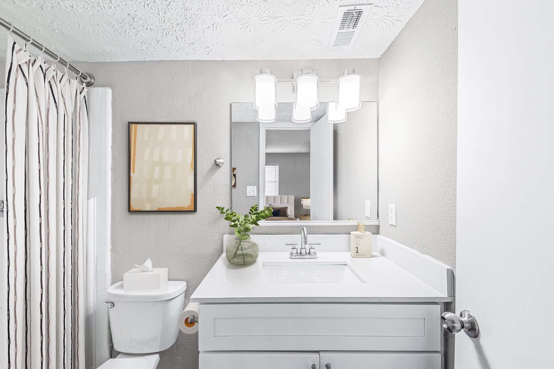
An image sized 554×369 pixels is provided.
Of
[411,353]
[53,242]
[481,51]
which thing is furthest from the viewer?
[53,242]

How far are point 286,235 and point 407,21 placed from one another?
4.09 feet

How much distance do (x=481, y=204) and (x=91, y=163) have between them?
1857 millimetres

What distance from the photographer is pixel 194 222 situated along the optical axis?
170 centimetres

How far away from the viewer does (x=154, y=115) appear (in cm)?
169

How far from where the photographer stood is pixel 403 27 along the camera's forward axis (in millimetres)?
1346

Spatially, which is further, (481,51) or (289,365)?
(289,365)

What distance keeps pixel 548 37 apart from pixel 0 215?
233cm

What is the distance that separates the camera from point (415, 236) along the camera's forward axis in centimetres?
126

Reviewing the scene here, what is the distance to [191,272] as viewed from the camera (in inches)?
67.0

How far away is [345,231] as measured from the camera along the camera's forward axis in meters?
1.71

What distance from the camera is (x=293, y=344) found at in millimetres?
1016

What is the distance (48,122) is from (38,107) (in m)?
0.08

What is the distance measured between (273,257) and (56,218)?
1078mm

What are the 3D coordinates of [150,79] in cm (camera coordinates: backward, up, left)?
(-169, 62, 76)

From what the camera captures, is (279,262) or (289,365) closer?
(289,365)

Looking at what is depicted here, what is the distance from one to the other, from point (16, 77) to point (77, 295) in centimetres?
105

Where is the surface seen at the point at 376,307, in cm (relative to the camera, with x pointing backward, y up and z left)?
(-102, -44, -36)

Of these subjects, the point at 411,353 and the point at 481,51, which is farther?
the point at 411,353

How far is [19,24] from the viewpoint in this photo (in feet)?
4.42

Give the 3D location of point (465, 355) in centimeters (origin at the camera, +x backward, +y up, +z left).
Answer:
(-68, -41, -45)

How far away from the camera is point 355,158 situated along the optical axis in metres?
1.67

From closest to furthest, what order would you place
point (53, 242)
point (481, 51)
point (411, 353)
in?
point (481, 51) < point (411, 353) < point (53, 242)
